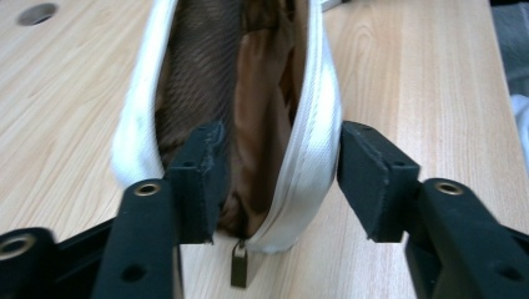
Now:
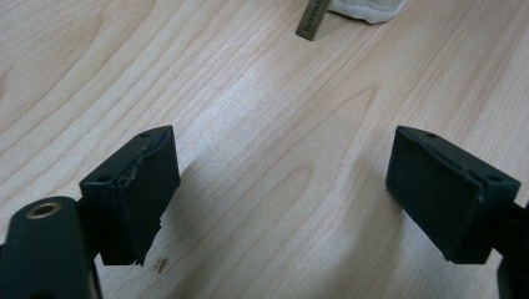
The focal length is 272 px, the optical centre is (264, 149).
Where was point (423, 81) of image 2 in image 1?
[339, 294]
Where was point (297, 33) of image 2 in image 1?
[232, 283]
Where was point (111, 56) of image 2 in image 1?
out of view
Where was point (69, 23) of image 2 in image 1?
out of view
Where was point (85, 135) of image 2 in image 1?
out of view
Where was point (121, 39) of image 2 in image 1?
out of view
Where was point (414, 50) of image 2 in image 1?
[324, 262]
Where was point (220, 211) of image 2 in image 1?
out of view
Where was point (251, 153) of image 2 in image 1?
out of view
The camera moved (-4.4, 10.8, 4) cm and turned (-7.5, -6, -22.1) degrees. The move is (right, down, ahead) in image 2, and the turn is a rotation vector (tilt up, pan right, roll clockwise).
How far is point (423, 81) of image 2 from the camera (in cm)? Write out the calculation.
Match in image 1: (339, 294)
Lens distortion: small
Corrected for the turn = (339, 294) rotated by (7.5, 6, 22.1) degrees = (312, 276)
Shift in y = 276 - 81 = 195 px
Pixels from centre = 276 - 149 = 127 px
Depth = (focal length * move down - pixels from centre * move ahead) / shift = (272 * 10.8 - 127 * 4) / 195 = (2937.6 - 508) / 195 = 2429.6 / 195 = 12.5 cm
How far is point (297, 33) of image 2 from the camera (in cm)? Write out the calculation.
Match in image 1: (232, 283)
Lens distortion: small
Corrected for the turn = (232, 283) rotated by (7.5, 6, 22.1) degrees = (222, 226)
Shift in y = 226 - 33 = 193 px
Pixels from centre = 226 - 149 = 77 px
Depth = (focal length * move down - pixels from centre * move ahead) / shift = (272 * 10.8 - 77 * 4) / 193 = (2937.6 - 308) / 193 = 2629.6 / 193 = 13.6 cm
